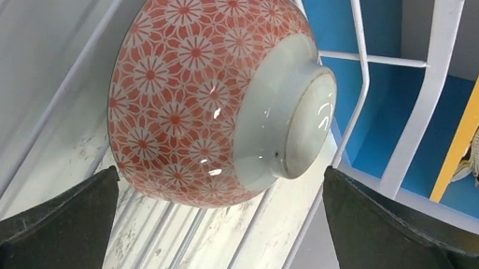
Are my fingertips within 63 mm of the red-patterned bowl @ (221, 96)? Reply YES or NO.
YES
